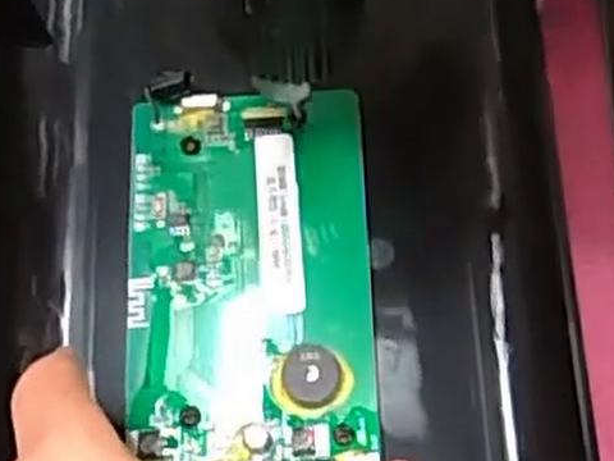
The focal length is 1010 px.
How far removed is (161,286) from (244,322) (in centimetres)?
2.3

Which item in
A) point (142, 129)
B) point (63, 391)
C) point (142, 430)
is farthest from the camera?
point (142, 129)

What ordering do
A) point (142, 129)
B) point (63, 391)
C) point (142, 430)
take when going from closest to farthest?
point (63, 391)
point (142, 430)
point (142, 129)

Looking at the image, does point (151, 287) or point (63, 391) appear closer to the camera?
point (63, 391)

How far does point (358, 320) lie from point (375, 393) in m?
0.02

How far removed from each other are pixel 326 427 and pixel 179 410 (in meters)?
0.04

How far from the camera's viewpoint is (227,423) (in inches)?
9.45

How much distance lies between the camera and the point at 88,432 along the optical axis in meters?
0.18

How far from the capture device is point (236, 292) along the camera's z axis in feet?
0.83

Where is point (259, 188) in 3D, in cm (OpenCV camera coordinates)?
(-1.2, -1.1, 26.3)

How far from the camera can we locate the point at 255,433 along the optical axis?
232 mm

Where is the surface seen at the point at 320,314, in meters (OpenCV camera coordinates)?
(0.003, 0.021, 0.250)

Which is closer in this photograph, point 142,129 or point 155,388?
point 155,388

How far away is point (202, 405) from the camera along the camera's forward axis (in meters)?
0.24

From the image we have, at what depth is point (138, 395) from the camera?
0.804 ft

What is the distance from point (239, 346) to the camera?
0.814ft

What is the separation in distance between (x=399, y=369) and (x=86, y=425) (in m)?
0.09

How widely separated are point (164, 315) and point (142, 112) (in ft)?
0.19

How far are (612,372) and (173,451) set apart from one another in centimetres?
10.9

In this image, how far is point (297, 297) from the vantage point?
252mm

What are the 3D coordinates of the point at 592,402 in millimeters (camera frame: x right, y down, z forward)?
(70, 42, 245)

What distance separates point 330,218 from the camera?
0.26 metres
